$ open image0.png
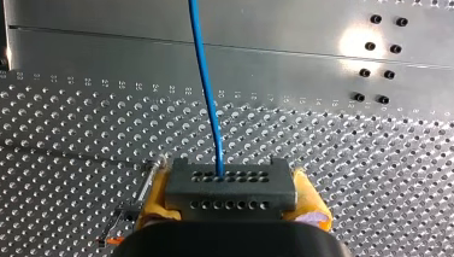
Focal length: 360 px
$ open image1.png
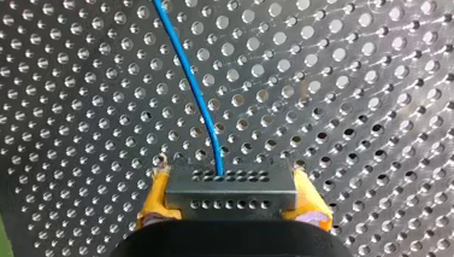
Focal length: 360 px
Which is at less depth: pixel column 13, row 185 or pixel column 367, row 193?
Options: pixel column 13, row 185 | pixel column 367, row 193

pixel column 367, row 193

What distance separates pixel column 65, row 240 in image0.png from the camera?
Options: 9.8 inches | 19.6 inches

19.6 inches

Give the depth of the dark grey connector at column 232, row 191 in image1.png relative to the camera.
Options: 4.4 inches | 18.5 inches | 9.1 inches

4.4 inches

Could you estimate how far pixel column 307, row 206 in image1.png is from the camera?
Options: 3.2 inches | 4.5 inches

4.5 inches

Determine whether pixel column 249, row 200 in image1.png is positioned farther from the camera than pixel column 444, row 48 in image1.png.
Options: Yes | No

No

